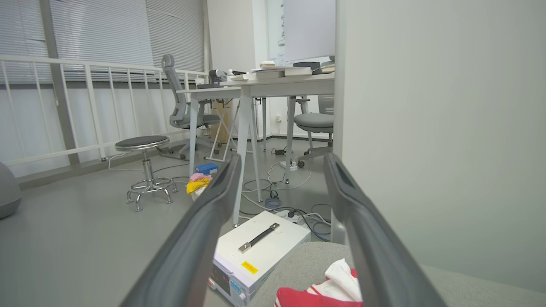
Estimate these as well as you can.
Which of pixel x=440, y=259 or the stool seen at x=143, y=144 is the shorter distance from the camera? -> pixel x=440, y=259
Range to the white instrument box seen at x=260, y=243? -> 775mm
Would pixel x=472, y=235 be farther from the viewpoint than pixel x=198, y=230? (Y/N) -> Y
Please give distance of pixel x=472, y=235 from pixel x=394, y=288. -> 699mm
